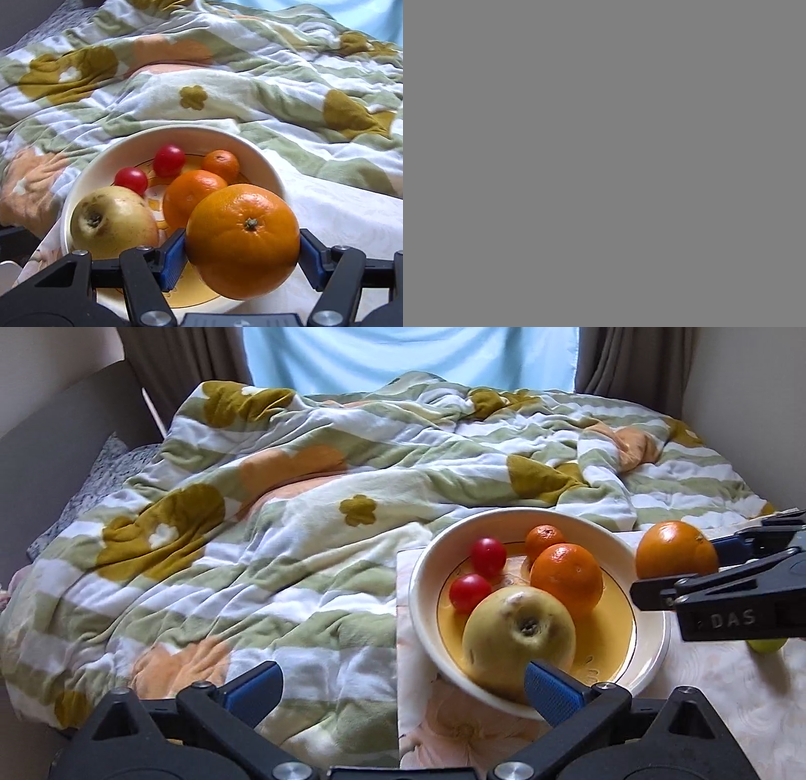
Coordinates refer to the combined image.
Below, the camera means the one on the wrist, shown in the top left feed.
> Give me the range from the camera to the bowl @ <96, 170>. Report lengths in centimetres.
Close to 26.9 centimetres.
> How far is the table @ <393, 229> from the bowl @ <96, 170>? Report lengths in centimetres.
Roughly 28.7 centimetres.
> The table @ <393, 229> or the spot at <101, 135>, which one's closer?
the table @ <393, 229>
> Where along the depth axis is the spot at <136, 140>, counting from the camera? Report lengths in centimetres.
28.9 centimetres.
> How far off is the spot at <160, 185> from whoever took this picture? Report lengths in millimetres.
I'd estimate 279 millimetres.
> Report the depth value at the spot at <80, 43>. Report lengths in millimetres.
Depth: 838 millimetres.
